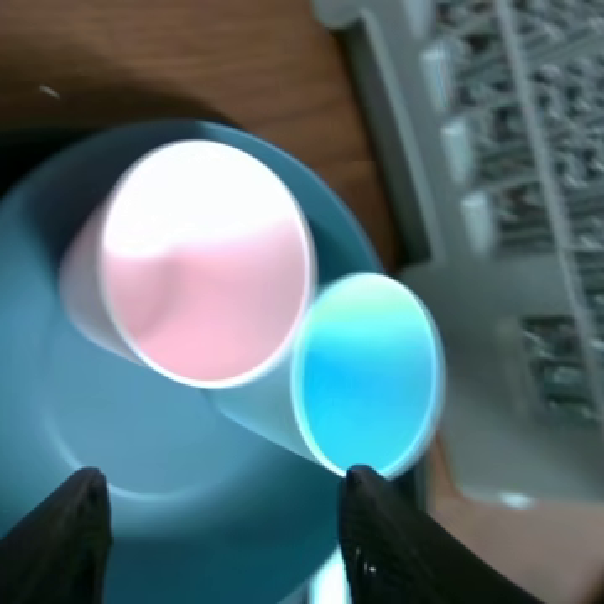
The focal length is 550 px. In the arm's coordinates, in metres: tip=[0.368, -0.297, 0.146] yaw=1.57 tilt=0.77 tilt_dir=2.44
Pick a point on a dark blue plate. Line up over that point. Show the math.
Dark blue plate: at (47, 408)
Where the gripper would land: (30, 417)
Offset right in the picture: about 0.008 m
Offset up in the picture: about 0.003 m
Picture right, in the arm's axes = (cos(yaw), sin(yaw)) = (cos(1.57), sin(1.57)) = (0.001, 1.000)
Picture up, in the arm's axes = (-sin(yaw), cos(yaw)) = (-1.000, 0.001)
Move = offset right * picture right + offset up * picture up = 0.008 * (0.001, 1.000) + 0.003 * (-1.000, 0.001) = (-0.003, 0.008) m
Goal = tip + move = (0.368, -0.297) + (-0.003, 0.008) = (0.365, -0.289) m
Length of the move = sqrt((-0.003)^2 + 0.008^2) = 0.009 m
Lined up before moving (within 0.02 m)? 0.009 < 0.02, so yes
